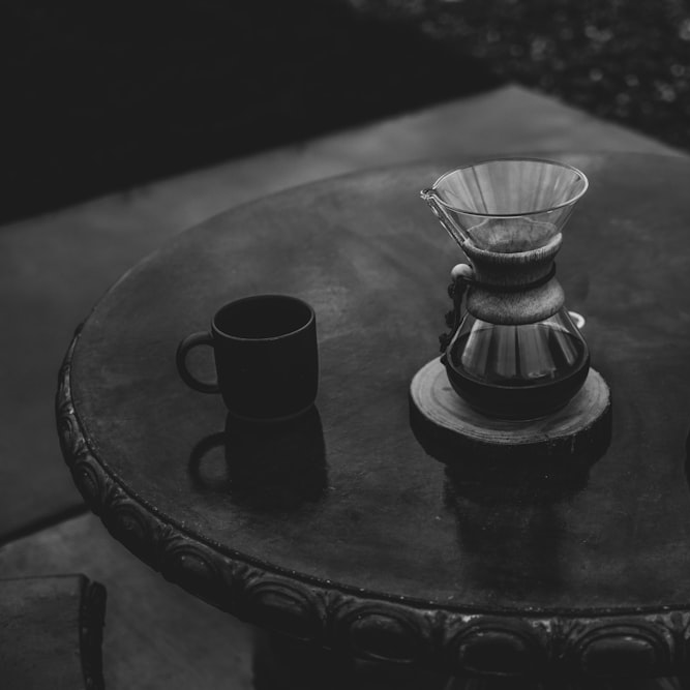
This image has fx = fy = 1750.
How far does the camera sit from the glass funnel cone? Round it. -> 5 ft.
